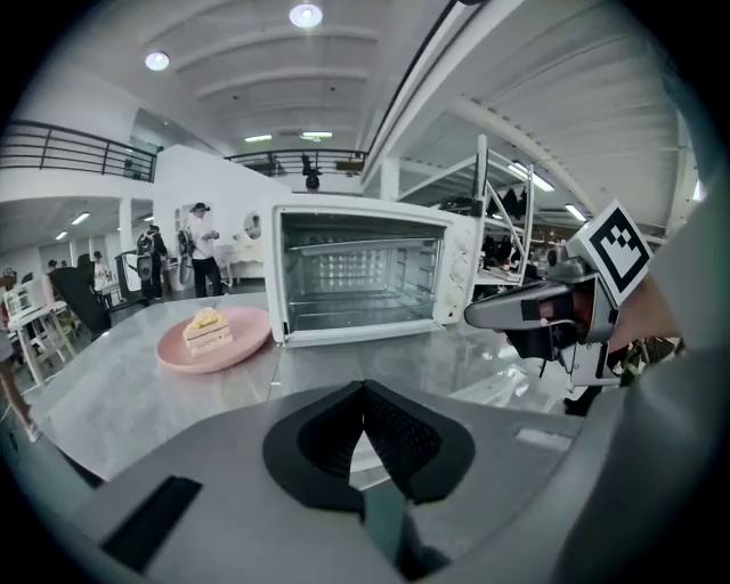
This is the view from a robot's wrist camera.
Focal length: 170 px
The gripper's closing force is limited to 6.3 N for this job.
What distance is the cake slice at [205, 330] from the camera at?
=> 0.249 m
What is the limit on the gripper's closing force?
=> The closing force is limited to 6.3 N.
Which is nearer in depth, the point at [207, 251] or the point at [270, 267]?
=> the point at [270, 267]
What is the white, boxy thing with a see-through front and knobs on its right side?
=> It is a toaster oven.
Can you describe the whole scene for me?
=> A white toaster oven stands on a grey table, with a slice of cake on a pink plate to its left. A black-jawed gripper is in the foreground, and another gripper device with a black and white square marker is on the right. Behind the table is a large, bright indoor space with people, railings and ceiling lights.
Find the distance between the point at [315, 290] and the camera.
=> 0.521 m
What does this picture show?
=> It shows a wrist camera's view of a table with a white toaster oven and a slice of cake on a pink plate, inside a large workspace.
